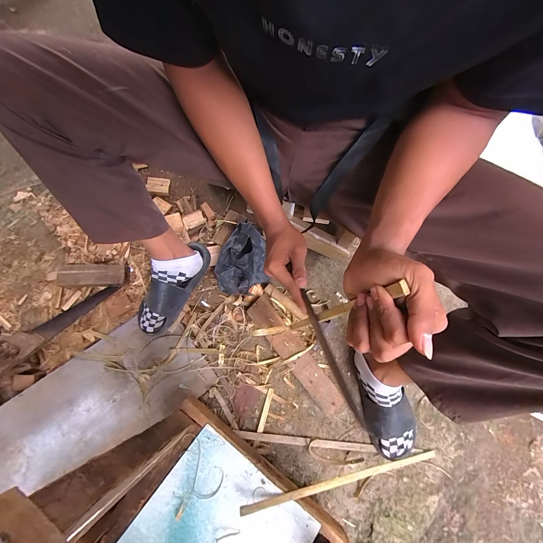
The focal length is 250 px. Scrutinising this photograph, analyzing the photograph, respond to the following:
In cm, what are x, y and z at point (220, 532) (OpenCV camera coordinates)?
(-9.2, 47.6, 46.4)

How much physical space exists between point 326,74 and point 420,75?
0.086 m

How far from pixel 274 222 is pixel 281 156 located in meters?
0.112

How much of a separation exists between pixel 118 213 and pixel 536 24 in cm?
59.4

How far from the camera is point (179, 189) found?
870mm

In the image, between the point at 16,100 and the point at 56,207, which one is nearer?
the point at 16,100

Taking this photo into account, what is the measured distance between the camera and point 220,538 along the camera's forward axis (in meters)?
0.461

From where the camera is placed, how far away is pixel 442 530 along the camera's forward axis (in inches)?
23.22

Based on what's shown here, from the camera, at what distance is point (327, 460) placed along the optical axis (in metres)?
0.609

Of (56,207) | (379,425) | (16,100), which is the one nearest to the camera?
(16,100)

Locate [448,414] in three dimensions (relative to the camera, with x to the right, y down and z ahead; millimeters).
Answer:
(301, 243, 434)

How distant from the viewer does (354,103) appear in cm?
30.7

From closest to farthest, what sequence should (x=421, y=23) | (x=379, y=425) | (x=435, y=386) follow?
(x=421, y=23), (x=435, y=386), (x=379, y=425)

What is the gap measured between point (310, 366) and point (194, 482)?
0.329 meters

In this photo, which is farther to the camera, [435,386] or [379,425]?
[379,425]

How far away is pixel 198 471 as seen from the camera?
49.3 centimetres

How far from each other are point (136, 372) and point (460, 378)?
2.222 ft

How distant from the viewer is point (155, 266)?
63.3 cm

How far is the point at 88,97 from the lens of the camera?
14.70 inches

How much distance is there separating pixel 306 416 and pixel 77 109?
2.483 feet

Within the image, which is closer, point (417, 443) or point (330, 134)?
point (330, 134)

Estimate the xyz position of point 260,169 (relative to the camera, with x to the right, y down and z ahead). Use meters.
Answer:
(-0.017, -0.160, 0.398)

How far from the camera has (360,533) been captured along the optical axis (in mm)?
574
